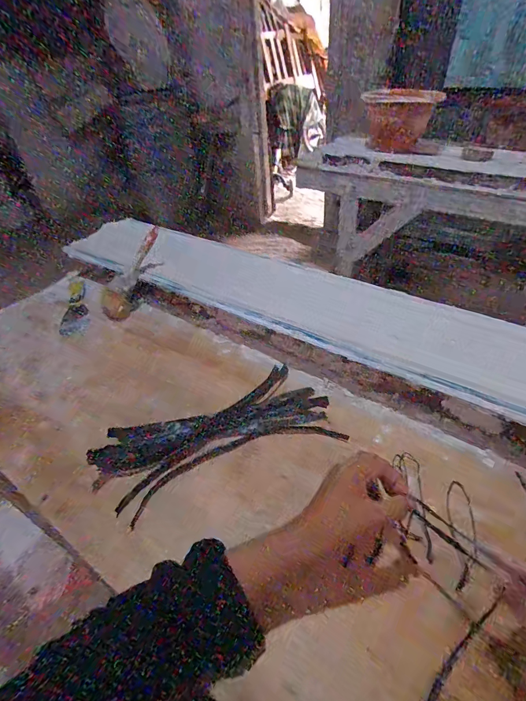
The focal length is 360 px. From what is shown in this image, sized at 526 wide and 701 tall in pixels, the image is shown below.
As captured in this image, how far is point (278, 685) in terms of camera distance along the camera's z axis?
0.301 meters

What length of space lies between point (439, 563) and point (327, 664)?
144 millimetres

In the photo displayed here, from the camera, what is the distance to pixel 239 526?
383 millimetres

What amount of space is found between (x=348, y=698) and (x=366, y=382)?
0.344 meters

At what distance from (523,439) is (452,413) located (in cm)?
8.0

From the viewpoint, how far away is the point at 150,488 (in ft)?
1.407

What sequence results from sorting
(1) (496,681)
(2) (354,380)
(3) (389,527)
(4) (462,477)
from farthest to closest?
1. (2) (354,380)
2. (4) (462,477)
3. (3) (389,527)
4. (1) (496,681)

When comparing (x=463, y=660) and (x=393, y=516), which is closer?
(x=463, y=660)

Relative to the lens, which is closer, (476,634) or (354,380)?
(476,634)

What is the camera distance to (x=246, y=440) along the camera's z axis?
1.571 feet

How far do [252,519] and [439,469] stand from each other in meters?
0.236

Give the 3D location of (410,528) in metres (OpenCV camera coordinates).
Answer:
(0.160, 0.194, 0.386)

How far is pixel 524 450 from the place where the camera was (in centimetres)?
42.8

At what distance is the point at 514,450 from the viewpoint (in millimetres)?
432

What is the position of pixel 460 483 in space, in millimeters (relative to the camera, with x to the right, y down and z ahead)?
(238, 160, 427)

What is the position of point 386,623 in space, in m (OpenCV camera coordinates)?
(0.117, 0.258, 0.335)

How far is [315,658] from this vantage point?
0.317 m

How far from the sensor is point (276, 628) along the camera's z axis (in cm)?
32.6

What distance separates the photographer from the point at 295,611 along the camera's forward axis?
1.105 feet

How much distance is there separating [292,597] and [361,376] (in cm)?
29.9

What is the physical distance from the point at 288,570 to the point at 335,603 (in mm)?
52

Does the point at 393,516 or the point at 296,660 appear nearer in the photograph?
the point at 296,660

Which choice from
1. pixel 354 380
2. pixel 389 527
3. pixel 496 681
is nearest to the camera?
pixel 496 681
